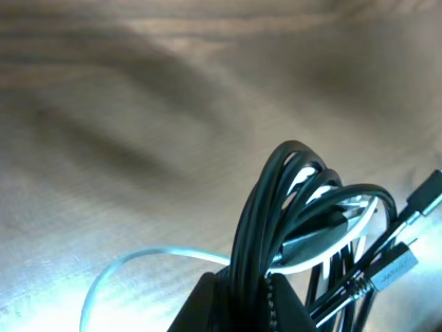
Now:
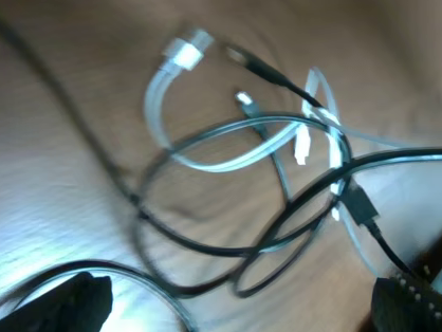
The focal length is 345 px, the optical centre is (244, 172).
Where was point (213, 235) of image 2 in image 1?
hidden
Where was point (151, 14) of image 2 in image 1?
[116, 115]
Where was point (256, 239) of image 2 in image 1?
hidden
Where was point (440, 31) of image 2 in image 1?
[428, 95]
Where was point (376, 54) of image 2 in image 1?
[355, 124]
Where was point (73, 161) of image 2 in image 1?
[41, 245]
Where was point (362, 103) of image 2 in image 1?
[343, 171]
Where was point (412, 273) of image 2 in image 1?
out of view
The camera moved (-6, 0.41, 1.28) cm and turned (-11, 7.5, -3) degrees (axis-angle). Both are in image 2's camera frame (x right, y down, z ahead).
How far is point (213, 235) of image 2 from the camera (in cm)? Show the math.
Same point in image 1: hidden, so can't triangulate
Depth ≈ 24.0 cm
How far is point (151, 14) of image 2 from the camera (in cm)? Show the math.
Same point in image 1: (116, 115)
Lens distortion: small
Without the rotation = (116, 115) rotated by (11, -7.5, 3) degrees = (58, 29)
Shift in x = 58 − 151 = -93 px
Pixels from centre = 58 − 244 = -186 px
Depth = (focal length × move right − pixels from centre × move ahead) / shift = (345 × (-6) − (-186) × 1.28) / (-93) = (-2070 − (-238.08)) / (-93) = -1831.92 / (-93) = 19.7 cm
